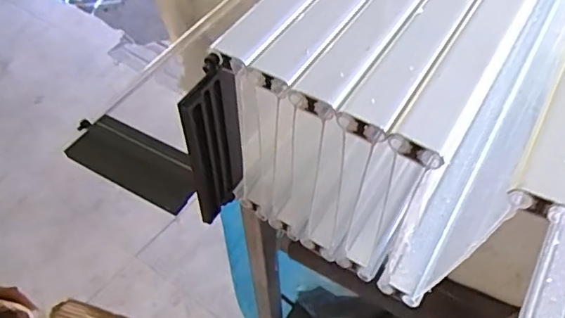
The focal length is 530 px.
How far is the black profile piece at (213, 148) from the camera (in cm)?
18.6
